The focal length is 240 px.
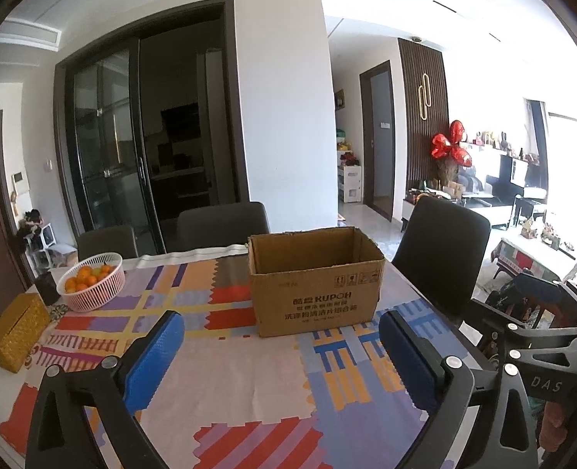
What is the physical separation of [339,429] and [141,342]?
30.8 centimetres

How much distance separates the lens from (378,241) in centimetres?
245.4

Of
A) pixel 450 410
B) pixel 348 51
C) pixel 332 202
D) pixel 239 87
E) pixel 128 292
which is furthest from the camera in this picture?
pixel 348 51

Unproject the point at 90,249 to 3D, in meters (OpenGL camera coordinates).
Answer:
(-0.866, -0.053, -0.774)

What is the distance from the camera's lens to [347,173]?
3609 mm

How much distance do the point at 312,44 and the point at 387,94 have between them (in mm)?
2109

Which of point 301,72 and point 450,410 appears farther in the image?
point 301,72

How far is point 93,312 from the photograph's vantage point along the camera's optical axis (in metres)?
0.47

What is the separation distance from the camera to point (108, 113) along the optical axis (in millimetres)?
1223

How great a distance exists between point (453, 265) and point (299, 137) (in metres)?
1.15

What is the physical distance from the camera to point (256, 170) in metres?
1.47

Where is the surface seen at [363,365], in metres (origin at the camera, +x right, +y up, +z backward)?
(0.129, -0.220, -0.343)

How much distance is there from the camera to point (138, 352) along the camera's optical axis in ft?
0.23

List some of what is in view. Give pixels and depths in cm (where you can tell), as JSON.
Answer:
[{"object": "dark cup", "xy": [48, 289]}, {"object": "yellow woven box", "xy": [15, 337]}, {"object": "open brown cardboard box", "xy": [315, 287], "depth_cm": 37.9}, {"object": "patterned tablecloth", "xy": [226, 368], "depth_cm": 35.5}]

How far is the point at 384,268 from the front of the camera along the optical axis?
24.26 inches

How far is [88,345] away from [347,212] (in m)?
3.36

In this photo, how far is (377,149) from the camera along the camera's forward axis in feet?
11.10

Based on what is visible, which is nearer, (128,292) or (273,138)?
(128,292)
